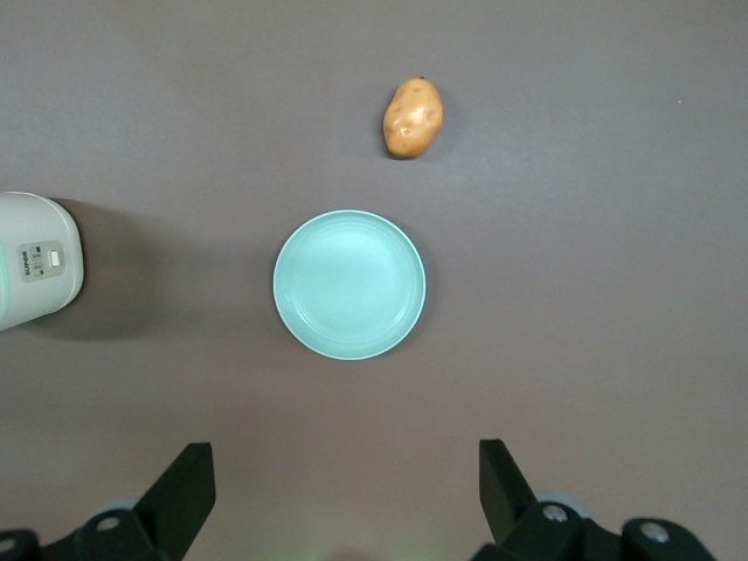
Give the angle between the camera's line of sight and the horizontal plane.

about 80 degrees

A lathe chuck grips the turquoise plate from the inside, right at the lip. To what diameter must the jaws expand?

about 183 mm

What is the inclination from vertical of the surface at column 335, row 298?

about 89 degrees

